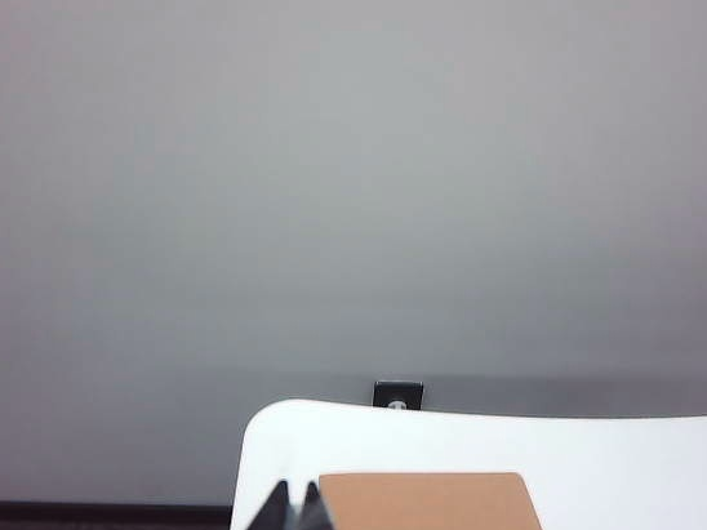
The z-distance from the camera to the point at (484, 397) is 41.5 inches.
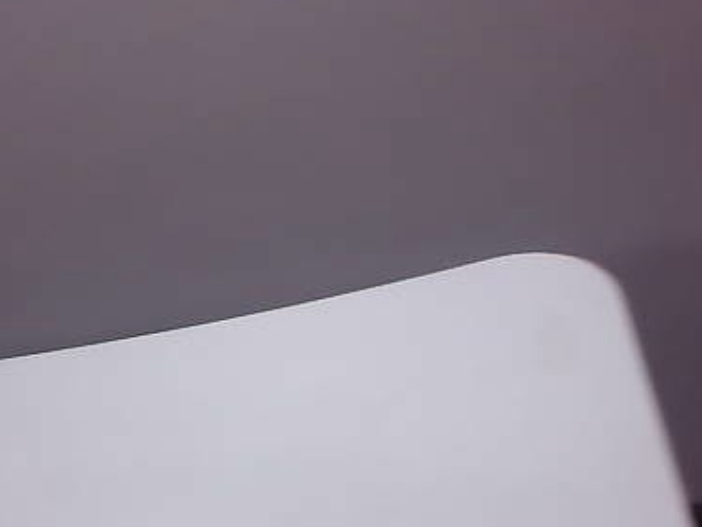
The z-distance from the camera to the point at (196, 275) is 35.5 inches.
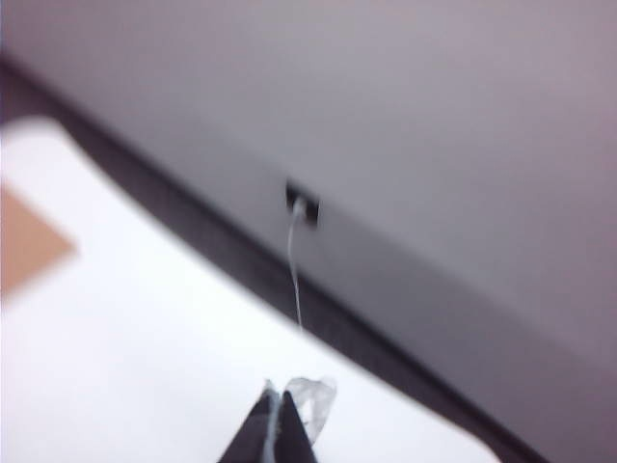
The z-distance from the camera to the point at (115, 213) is 20.8 inches.
